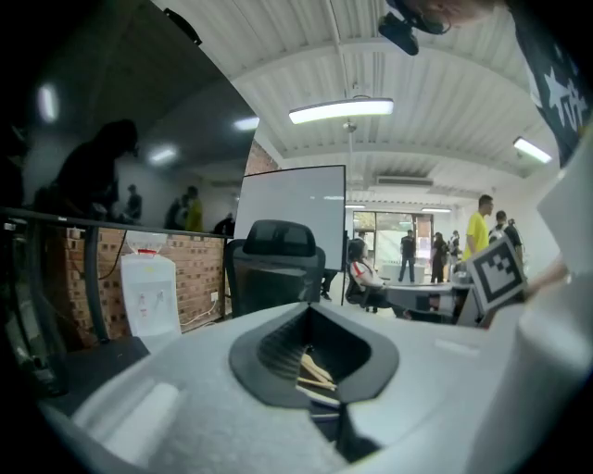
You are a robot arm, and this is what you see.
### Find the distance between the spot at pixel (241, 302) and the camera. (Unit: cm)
Approximately 52.2 centimetres

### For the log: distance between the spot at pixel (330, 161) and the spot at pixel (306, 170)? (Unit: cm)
Approximately 179.6 centimetres

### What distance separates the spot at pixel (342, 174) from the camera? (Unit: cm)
Approximately 101.1 centimetres

